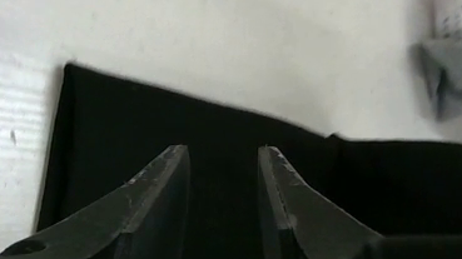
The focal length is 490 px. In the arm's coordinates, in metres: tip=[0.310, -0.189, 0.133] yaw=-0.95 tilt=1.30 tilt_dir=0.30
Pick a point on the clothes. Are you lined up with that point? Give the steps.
Clothes: at (408, 187)
Where the gripper would land if lowered vertically: (36, 185)
Gap right in the picture ≈ 0.219 m
Gap up in the picture ≈ 0.011 m
Picture right, in the arm's axes = (cos(yaw), sin(yaw)) = (cos(-0.95), sin(-0.95)) = (0.582, -0.813)
Picture up, in the arm's axes = (-sin(yaw), cos(yaw)) = (0.813, 0.582)
Move = gap right × picture right + gap up × picture up = 0.219 × (0.582, -0.813) + 0.011 × (0.813, 0.582) = (0.136, -0.172) m
Goal = tip + move = (0.310, -0.189) + (0.136, -0.172) = (0.446, -0.361) m
Length of the move = √(0.136² + (-0.172)²) = 0.219 m
Lined up (within 0.02 m)? 0.219 ≥ 0.02, so no
